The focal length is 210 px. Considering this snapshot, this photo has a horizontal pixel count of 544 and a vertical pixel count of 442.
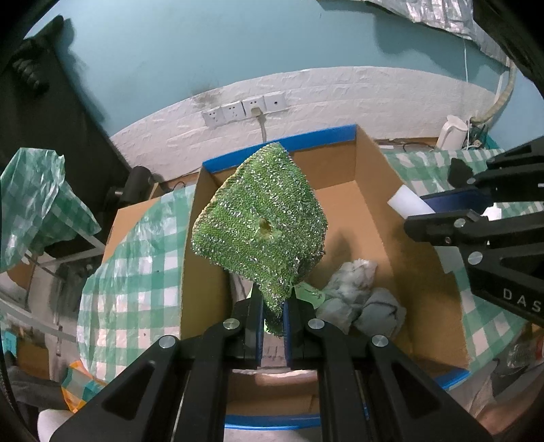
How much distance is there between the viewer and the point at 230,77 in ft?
1.992

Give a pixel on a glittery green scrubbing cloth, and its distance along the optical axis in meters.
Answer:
(260, 222), 0.098 meters

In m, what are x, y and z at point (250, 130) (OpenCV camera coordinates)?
(-0.085, -0.422, 0.815)

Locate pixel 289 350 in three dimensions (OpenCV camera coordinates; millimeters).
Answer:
(7, 45, 68)

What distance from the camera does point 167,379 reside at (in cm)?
4.7

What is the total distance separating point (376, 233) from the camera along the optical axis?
27.1 cm

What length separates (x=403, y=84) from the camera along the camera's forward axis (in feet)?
1.924

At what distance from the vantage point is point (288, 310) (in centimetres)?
8.9

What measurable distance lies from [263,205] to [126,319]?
35.8cm

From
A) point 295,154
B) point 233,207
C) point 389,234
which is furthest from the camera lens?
point 295,154

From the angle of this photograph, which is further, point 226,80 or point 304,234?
point 226,80

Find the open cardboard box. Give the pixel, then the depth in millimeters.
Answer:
(374, 176), 240 millimeters

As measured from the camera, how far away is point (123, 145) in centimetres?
77.2

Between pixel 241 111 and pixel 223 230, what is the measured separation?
0.800m

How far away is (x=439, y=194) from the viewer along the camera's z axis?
0.101m

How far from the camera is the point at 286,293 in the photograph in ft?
0.318

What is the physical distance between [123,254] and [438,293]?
1.579 ft

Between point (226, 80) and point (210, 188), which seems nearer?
point (210, 188)

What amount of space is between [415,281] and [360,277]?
6.3cm
